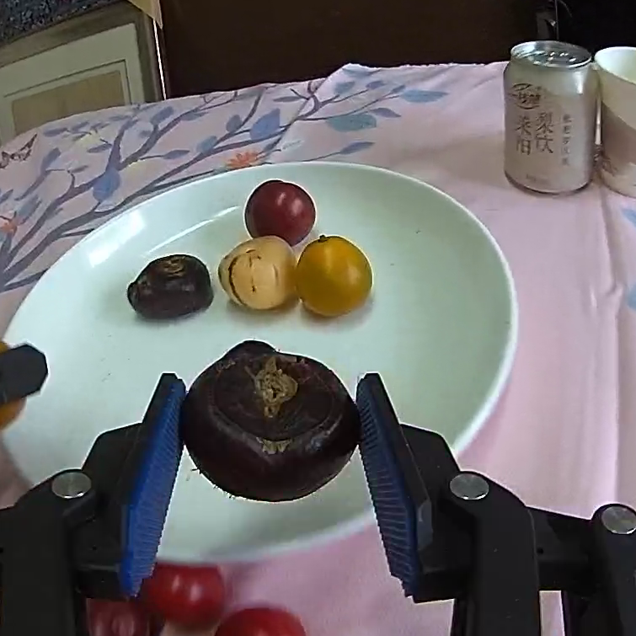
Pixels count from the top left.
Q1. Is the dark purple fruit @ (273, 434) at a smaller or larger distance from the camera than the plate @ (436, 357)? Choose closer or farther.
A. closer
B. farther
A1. A

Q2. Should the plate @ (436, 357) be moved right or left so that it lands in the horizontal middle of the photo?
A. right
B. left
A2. B

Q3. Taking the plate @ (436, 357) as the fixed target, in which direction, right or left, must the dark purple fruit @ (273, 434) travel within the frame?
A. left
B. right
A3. B

